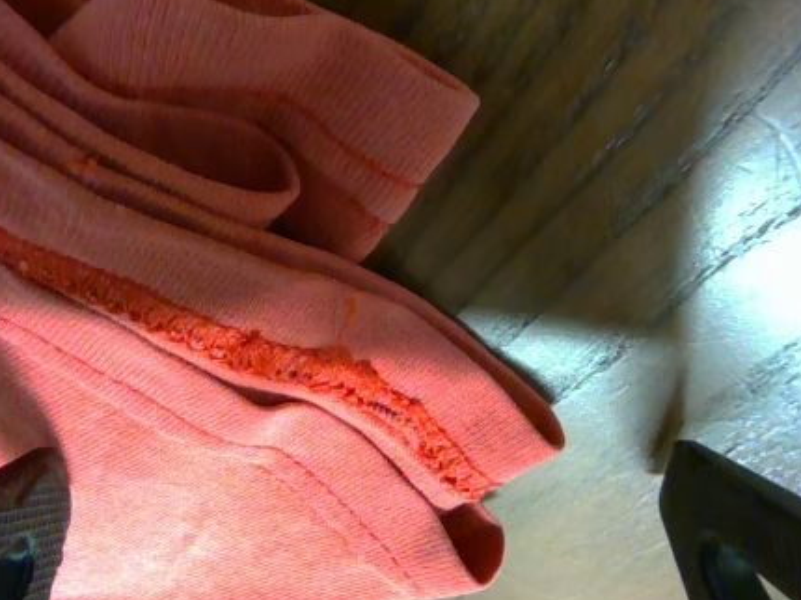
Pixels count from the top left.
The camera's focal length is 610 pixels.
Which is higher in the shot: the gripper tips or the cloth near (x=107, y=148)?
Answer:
The cloth near (x=107, y=148)
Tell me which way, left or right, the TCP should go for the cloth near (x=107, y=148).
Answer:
Left
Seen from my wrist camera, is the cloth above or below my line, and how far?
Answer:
Up: 5.8 centimeters
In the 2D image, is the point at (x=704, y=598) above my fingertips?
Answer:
No
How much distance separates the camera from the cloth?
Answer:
5.8 centimeters
